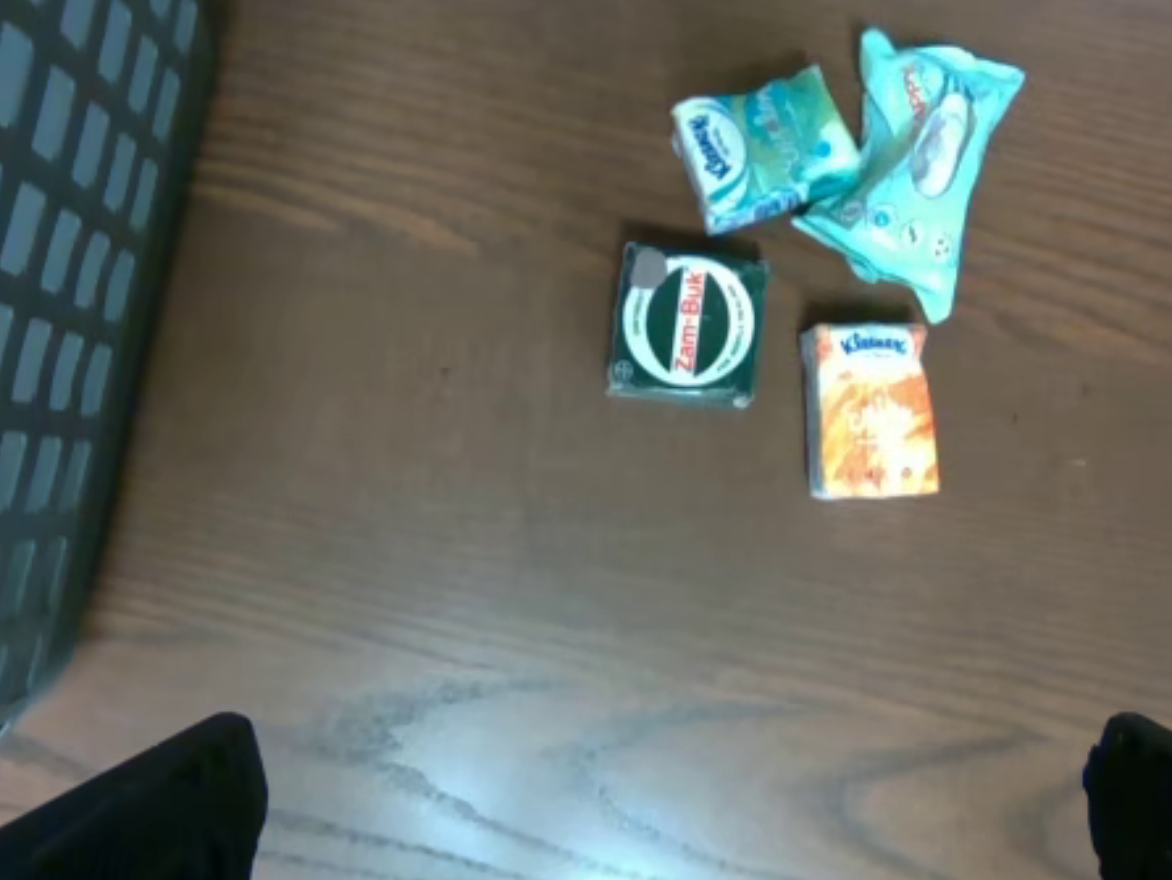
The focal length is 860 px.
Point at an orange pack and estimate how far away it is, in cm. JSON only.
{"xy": [876, 408], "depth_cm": 35.7}
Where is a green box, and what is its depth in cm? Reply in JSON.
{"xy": [689, 324], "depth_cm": 36.1}
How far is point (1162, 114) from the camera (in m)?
0.41
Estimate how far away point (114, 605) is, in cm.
35.6
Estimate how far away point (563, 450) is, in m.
0.38
